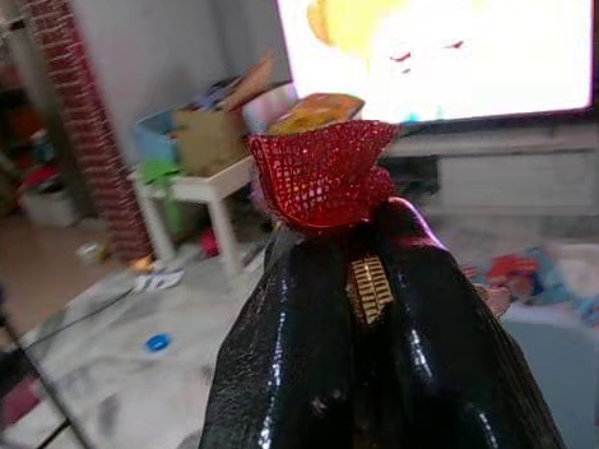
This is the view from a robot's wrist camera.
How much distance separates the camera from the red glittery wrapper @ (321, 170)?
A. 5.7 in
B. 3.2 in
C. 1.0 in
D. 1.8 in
B
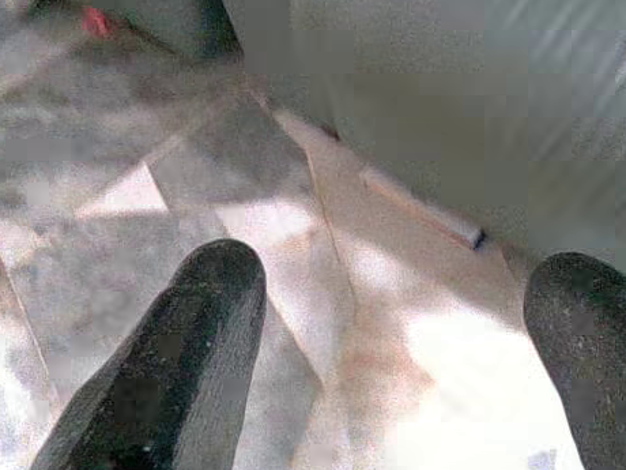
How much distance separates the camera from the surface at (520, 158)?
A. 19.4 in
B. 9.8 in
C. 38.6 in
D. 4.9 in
A
